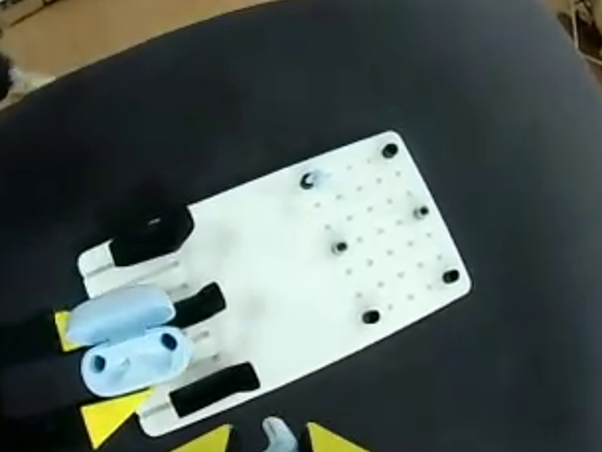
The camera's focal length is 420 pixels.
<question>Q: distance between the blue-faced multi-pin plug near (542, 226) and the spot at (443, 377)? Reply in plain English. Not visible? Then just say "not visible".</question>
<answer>not visible</answer>
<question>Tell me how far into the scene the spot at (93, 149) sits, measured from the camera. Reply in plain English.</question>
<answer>The camera sees the spot at (93, 149) at a depth of 338 mm.</answer>
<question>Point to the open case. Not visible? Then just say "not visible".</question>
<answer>(139, 358)</answer>
